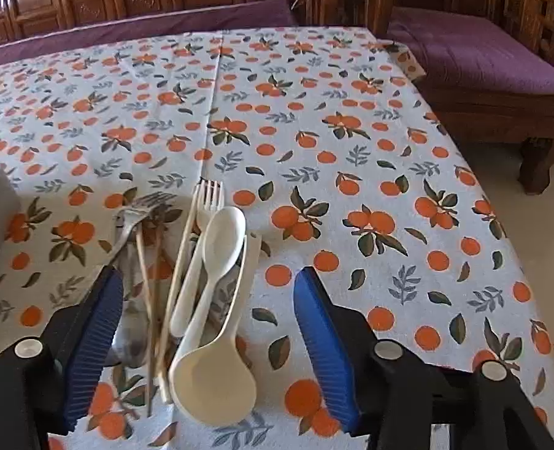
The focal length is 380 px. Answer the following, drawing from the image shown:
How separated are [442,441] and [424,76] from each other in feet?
2.534

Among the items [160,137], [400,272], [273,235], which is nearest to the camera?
[400,272]

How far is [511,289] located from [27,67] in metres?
0.889

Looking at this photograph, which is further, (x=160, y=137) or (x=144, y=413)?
(x=160, y=137)

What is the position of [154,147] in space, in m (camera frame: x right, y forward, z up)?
(-0.140, 0.413, 0.089)

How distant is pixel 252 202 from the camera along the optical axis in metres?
0.353

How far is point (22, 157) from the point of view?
401 millimetres

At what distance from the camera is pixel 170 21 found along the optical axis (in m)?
1.049

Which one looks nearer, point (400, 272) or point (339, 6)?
point (400, 272)

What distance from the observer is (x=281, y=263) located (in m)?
0.307

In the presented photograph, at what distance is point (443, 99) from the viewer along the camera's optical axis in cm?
83.5

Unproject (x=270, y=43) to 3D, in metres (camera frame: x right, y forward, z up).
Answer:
(-0.004, 0.621, 0.321)

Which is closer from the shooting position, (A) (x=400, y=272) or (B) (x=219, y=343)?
(B) (x=219, y=343)

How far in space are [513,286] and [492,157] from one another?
1.133 metres

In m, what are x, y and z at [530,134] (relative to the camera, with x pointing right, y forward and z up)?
(0.757, 0.903, 0.230)

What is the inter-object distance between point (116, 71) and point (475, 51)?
2.907 ft

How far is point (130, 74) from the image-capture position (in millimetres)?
552

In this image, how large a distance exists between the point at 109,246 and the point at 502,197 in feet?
3.900

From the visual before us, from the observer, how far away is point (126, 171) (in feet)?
1.252

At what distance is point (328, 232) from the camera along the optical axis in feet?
1.084

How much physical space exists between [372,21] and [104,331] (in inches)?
34.93

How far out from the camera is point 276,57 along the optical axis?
576mm

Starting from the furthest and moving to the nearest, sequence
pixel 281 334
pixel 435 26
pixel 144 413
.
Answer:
pixel 435 26
pixel 281 334
pixel 144 413
